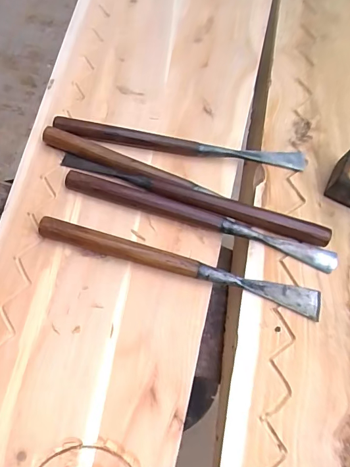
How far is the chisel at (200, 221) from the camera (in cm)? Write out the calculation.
Opposite edges: (65, 176), (337, 265)
Physical span ≈ 26.7 cm
Apparent span = √((337 − 65)² + (265 − 176)²) = 286 px
Focal length ≈ 370 px
Depth = focal length × physical span / apparent span = 370 × 26.7 / 286 = 34.5 cm
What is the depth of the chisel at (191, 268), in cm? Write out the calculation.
Opposite edges: (40, 221), (320, 307)
Physical span ≈ 25.8 cm
Apparent span = √((320 − 40)² + (307 − 221)²) = 293 px
Depth = focal length × physical span / apparent span = 370 × 25.8 / 293 = 32.6 cm
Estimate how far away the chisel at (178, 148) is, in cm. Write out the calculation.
Opposite edges: (52, 125), (306, 164)
Physical span ≈ 26.4 cm
Apparent span = √((306 − 52)² + (164 − 125)²) = 257 px
Depth = focal length × physical span / apparent span = 370 × 26.4 / 257 = 38.0 cm
